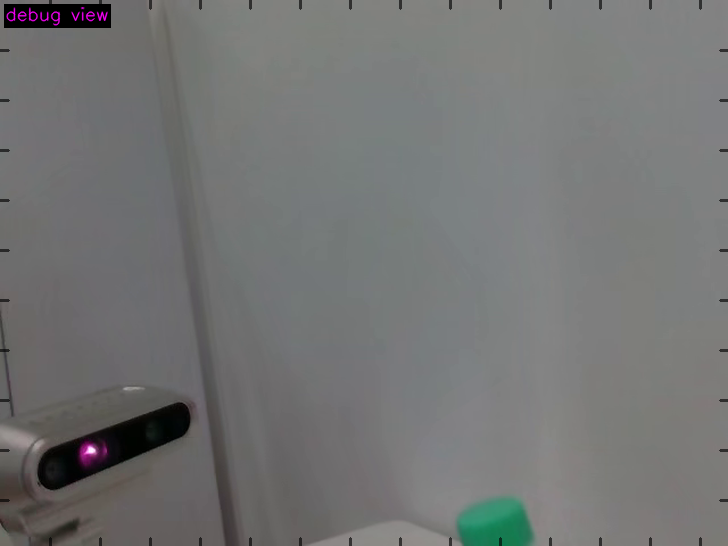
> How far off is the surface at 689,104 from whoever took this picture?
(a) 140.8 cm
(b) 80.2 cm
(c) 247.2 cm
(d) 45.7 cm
d
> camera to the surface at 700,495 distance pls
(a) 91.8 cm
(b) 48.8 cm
b
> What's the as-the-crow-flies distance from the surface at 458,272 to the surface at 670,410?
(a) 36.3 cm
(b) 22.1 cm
b
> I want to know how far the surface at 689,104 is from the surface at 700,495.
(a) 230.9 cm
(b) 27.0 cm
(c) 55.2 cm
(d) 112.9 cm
b
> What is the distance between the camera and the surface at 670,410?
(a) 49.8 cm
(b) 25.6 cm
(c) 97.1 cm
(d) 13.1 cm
a
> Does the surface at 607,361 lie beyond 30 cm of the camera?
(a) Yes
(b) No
a
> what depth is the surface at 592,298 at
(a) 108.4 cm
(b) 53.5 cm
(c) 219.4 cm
b
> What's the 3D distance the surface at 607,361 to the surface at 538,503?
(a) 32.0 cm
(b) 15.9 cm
b
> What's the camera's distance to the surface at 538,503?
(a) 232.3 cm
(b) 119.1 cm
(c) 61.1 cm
c
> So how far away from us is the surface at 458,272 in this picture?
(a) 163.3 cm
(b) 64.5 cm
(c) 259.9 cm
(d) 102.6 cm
b
